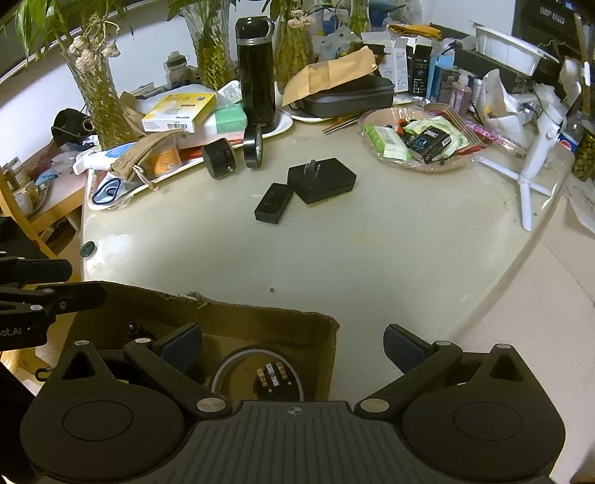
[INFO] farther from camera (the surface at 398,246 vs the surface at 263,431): the surface at 398,246
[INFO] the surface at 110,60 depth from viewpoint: 65.0 centimeters
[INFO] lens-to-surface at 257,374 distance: 23.8 centimeters
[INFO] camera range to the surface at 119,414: 4.2 centimeters
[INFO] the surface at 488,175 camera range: 43.1 centimeters
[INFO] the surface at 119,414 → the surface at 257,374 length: 21.0 centimeters
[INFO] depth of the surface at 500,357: 7.0 centimeters
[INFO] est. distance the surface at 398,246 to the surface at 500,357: 27.7 centimeters
